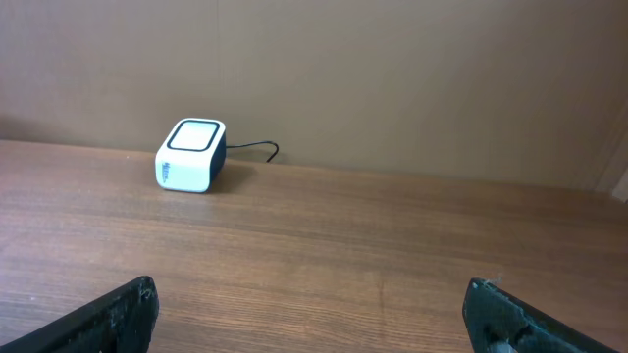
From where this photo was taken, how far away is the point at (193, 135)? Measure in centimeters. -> 52.8 cm.
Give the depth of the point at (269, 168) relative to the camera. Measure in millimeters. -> 610 mm.
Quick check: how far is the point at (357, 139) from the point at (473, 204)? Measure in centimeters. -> 23.1 cm.
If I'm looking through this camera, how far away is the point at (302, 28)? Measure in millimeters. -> 536 mm.
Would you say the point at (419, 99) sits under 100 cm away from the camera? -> Yes.
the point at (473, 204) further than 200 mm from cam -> Yes.
